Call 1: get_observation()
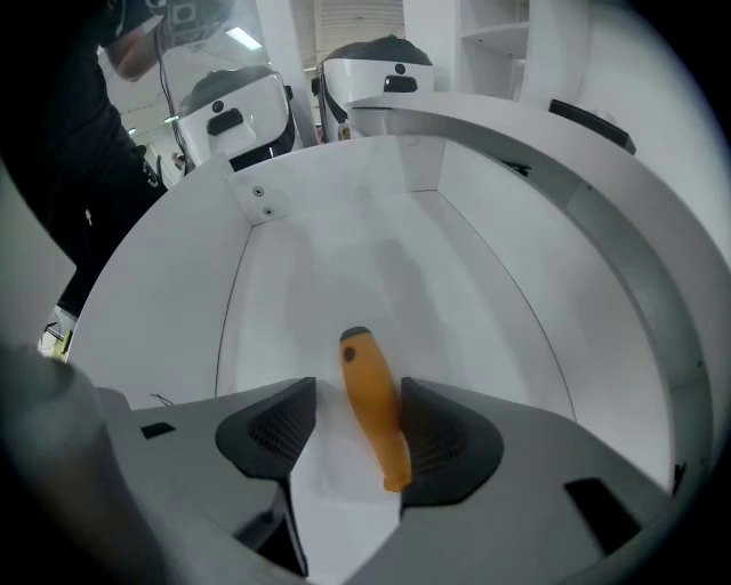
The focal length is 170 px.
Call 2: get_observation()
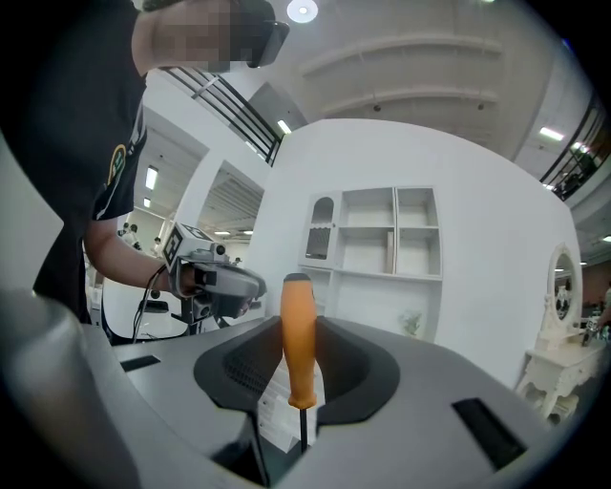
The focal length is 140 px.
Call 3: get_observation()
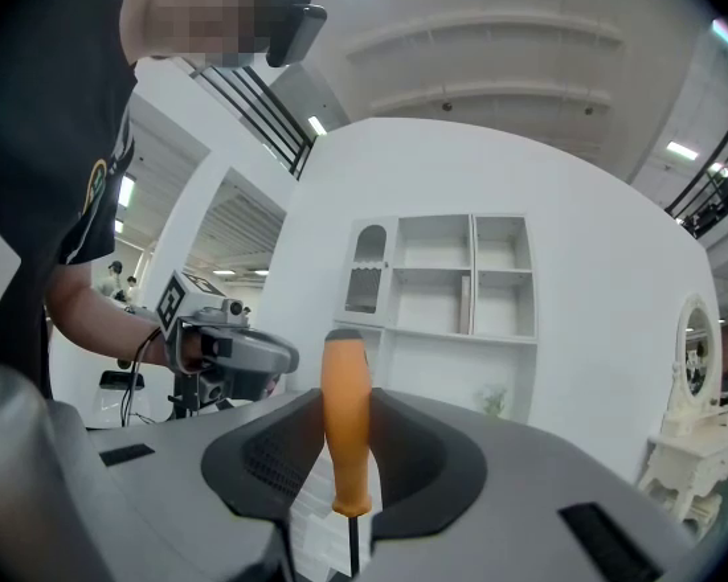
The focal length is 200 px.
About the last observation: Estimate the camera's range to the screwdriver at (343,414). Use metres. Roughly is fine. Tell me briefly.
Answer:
Measured from the camera, the screwdriver at (343,414) is 0.10m away.
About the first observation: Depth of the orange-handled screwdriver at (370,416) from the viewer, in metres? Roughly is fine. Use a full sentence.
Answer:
The camera is separated from the orange-handled screwdriver at (370,416) by 0.09m.
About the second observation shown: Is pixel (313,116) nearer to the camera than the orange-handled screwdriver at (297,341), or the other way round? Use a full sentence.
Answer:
Of the orange-handled screwdriver at (297,341) and pixel (313,116), the one in front from the camera's view is the orange-handled screwdriver at (297,341).
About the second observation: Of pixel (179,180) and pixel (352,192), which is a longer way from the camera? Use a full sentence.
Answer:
Of the pair pixel (179,180) and pixel (352,192), the one farther out is pixel (179,180).
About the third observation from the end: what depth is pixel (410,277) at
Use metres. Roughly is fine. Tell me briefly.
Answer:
Looking through the camera, pixel (410,277) is about 0.15m away.
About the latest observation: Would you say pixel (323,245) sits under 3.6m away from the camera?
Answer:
yes
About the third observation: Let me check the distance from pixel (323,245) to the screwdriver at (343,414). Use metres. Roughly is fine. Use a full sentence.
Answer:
The real-world distance between pixel (323,245) and the screwdriver at (343,414) is approximately 1.66m.
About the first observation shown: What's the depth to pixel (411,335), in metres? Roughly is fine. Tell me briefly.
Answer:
The picture puts pixel (411,335) at a depth of 0.13m.
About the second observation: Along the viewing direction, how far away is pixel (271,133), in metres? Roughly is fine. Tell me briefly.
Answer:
The depth of pixel (271,133) is 2.36m.
